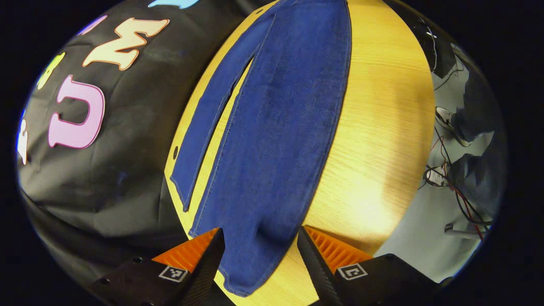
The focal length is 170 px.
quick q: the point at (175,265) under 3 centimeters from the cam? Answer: No.
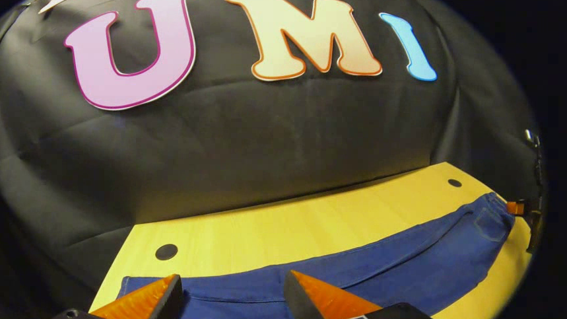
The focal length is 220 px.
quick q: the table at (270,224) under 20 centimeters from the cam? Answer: No.
